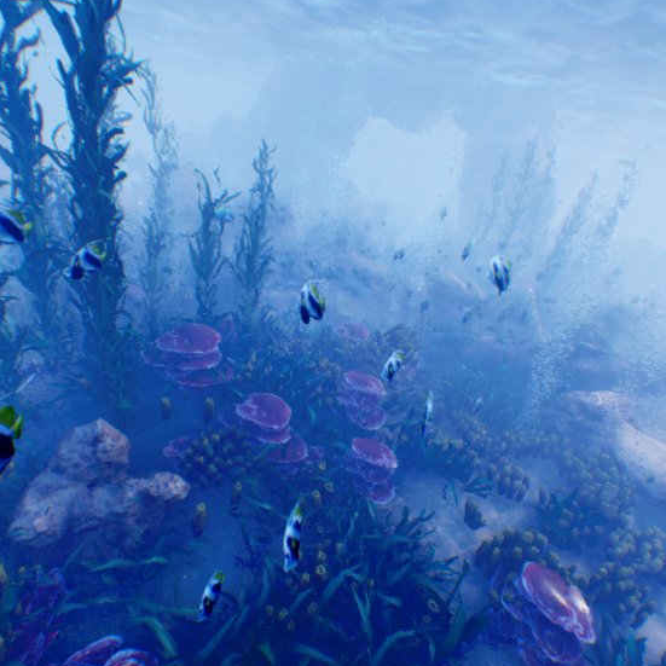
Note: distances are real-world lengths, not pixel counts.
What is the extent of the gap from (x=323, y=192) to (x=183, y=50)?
1748 cm

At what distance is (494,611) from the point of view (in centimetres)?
567

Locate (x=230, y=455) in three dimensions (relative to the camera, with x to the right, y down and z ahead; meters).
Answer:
(-1.93, 2.31, 7.28)

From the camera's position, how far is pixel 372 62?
2778 cm

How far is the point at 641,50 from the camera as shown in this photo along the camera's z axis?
1773 centimetres

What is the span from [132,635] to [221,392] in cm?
422

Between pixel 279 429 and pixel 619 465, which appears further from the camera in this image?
pixel 619 465

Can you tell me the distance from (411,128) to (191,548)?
37.1m

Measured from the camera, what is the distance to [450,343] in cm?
1345

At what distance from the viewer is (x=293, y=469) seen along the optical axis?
7.36 m

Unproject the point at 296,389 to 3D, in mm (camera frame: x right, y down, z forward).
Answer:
(-810, 1292, 8727)

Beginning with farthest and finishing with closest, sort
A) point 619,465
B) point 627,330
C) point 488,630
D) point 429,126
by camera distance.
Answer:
point 429,126 → point 627,330 → point 619,465 → point 488,630

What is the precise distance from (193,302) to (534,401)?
38.9 feet

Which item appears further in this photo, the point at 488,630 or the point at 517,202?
the point at 517,202

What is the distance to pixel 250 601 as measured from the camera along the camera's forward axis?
543 centimetres

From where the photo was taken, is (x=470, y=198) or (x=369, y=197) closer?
(x=470, y=198)

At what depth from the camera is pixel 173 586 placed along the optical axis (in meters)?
5.46

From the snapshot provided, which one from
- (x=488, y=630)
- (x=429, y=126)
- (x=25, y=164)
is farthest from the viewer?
(x=429, y=126)

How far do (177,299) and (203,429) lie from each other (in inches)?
292

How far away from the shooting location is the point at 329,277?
58.9ft

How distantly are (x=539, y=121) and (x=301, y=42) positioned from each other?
18.7 metres

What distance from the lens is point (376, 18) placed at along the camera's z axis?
1983cm

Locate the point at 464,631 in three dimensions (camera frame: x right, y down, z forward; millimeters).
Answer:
(1644, 3718, 4699)
